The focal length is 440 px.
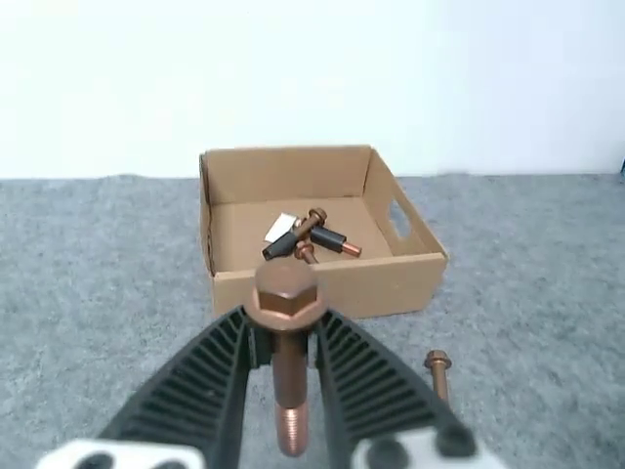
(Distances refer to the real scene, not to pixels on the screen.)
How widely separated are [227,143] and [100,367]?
0.935ft

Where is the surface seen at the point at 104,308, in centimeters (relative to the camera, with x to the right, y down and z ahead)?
(-17.0, 6.0, 36.4)

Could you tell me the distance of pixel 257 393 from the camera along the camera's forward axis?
0.321 m

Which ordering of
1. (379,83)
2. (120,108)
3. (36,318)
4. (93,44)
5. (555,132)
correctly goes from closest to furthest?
(36,318), (93,44), (120,108), (379,83), (555,132)

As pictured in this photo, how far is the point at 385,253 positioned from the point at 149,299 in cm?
23.0

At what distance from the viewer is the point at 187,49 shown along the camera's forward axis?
44.6cm

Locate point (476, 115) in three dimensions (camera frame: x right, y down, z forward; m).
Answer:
(0.207, -0.149, 0.554)

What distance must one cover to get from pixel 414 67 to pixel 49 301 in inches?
17.12

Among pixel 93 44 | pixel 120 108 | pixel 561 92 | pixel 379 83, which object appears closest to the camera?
pixel 93 44

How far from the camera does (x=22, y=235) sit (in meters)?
0.421

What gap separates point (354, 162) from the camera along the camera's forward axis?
1.632ft

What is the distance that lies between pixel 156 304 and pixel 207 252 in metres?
0.074

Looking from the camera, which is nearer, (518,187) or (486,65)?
(486,65)

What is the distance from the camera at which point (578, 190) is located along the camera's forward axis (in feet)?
1.984

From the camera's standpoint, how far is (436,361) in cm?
34.5

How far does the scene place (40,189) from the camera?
0.480 m

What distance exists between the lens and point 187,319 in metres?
0.365

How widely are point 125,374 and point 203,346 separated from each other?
0.254 meters

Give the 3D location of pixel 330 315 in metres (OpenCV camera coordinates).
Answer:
(0.005, 0.022, 0.122)

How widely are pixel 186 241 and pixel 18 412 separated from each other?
19.6 centimetres

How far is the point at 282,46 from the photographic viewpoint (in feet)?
1.513

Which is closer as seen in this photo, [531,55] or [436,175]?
[531,55]

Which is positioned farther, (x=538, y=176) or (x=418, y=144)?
(x=538, y=176)
